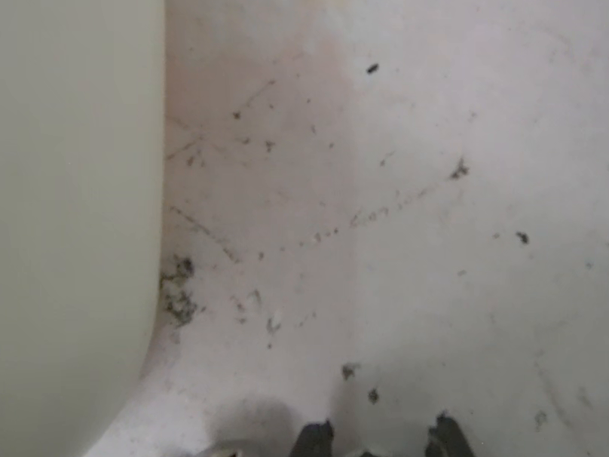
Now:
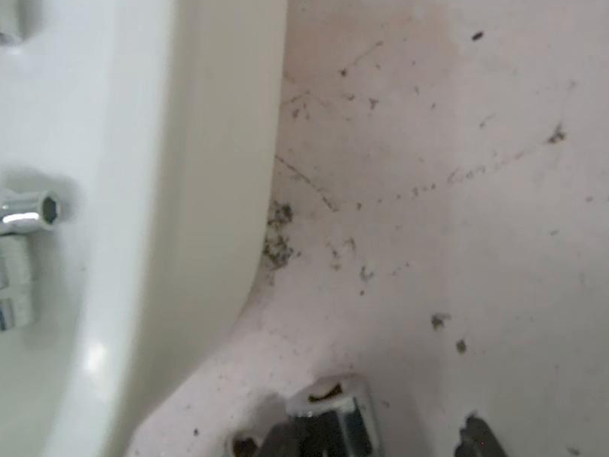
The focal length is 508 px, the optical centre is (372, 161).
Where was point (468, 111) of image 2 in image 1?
[367, 149]
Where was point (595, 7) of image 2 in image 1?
[492, 30]
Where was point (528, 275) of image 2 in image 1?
[438, 318]
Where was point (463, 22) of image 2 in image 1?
[357, 54]
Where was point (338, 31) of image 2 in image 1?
[229, 71]
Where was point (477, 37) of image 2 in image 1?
[372, 69]
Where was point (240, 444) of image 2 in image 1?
out of view
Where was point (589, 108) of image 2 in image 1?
[491, 139]
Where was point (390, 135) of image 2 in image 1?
[288, 179]
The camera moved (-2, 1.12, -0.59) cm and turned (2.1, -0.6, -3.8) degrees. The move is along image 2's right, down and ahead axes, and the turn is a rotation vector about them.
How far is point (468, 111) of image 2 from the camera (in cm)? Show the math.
Same point in image 1: (367, 149)
Lens distortion: small
Corrected for the turn = (367, 149) rotated by (-2.1, 0.6, 3.8) degrees = (373, 167)
Shift in x = 373 - 468 = -95 px
Pixels from centre = 373 - 372 = 1 px
Depth = (focal length · move right - pixels from centre · move ahead) / shift = (508 · (-2) - 1 · (-0.59)) / (-95) = (-1016 - (-0.59)) / (-95) = -1015.41 / (-95) = 10.7 cm
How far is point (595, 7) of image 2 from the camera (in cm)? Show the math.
Same point in image 1: (492, 30)
Lens distortion: small, but non-square pixels can throw off triangulation
Estimated depth ≈ 10.3 cm
